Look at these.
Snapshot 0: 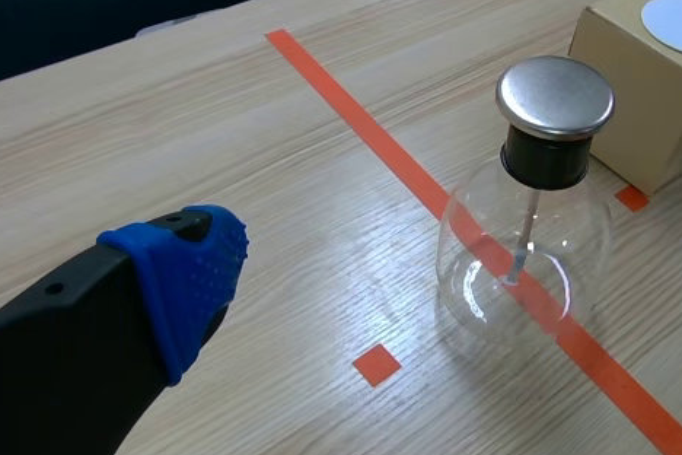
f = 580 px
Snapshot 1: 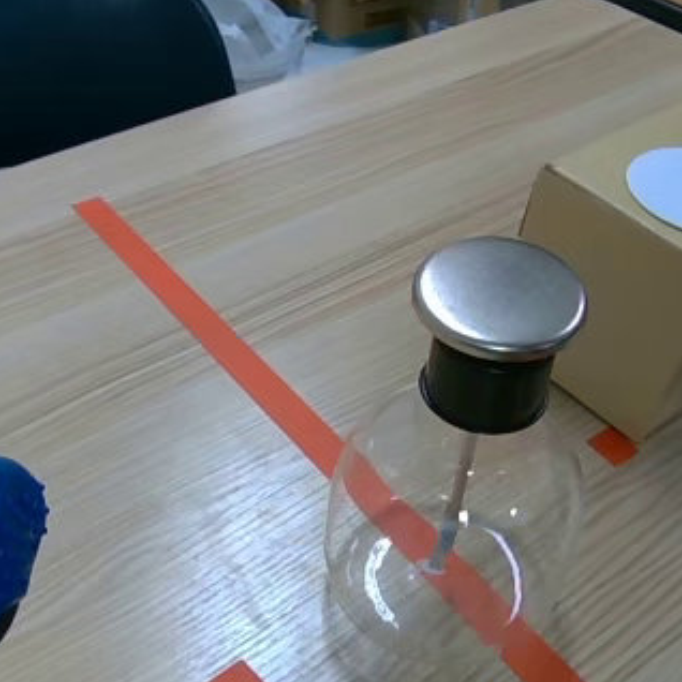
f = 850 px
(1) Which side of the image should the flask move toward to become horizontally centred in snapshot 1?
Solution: left
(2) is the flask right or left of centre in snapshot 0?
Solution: right
